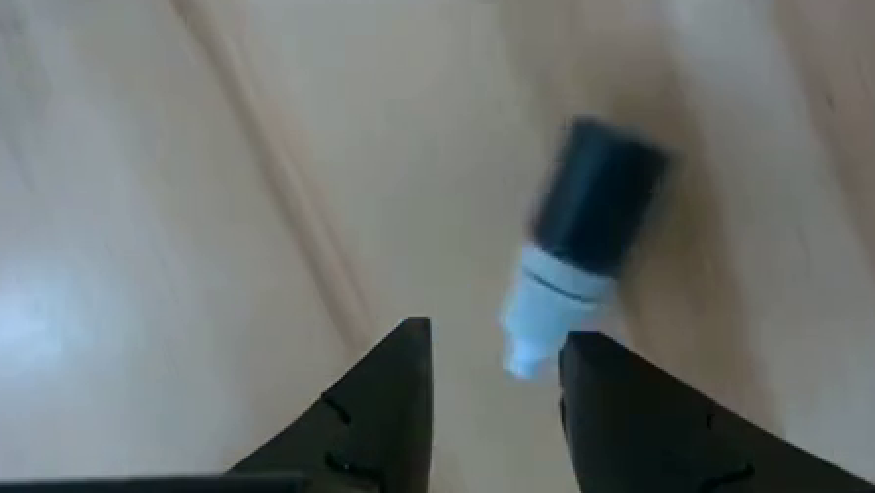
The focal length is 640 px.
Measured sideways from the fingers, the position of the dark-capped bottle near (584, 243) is 14 mm right.
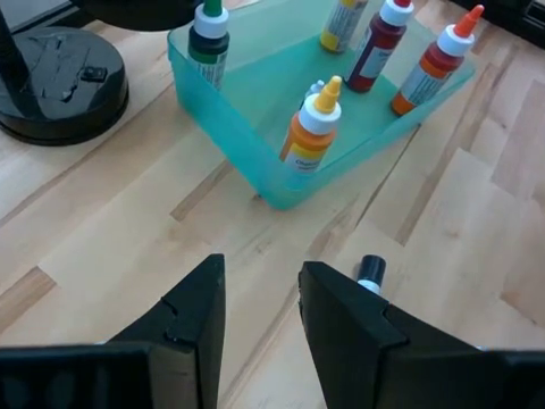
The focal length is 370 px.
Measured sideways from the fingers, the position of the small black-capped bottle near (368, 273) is 96 mm right.
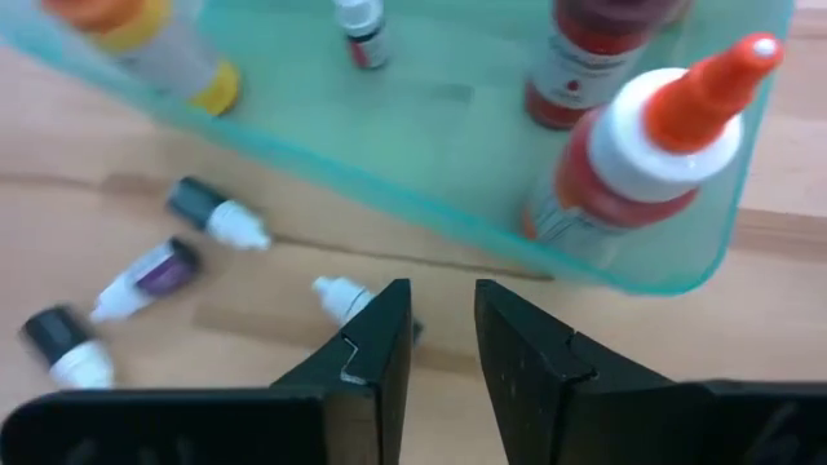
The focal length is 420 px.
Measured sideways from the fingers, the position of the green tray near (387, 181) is 22 mm left.
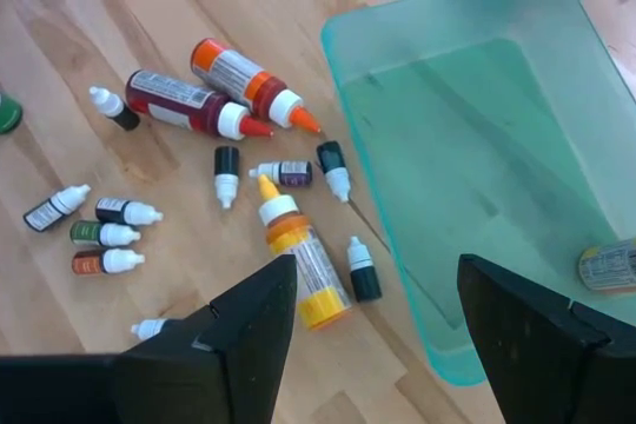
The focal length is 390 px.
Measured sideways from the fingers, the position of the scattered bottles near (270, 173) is 72 mm left.
